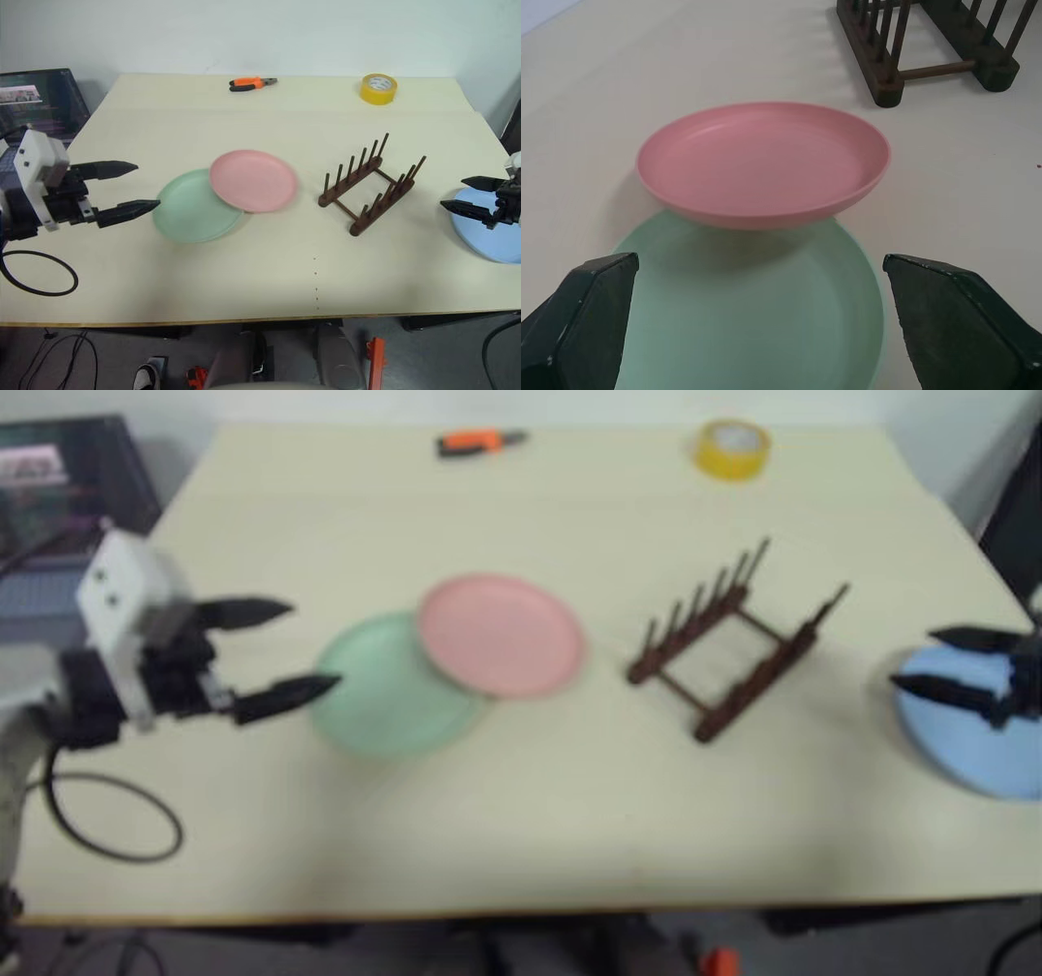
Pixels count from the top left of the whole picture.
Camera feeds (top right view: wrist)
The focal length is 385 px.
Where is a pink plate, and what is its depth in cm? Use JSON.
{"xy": [763, 164], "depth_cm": 29.4}
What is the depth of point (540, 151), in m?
0.356
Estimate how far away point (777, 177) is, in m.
0.281
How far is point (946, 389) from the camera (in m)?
0.075
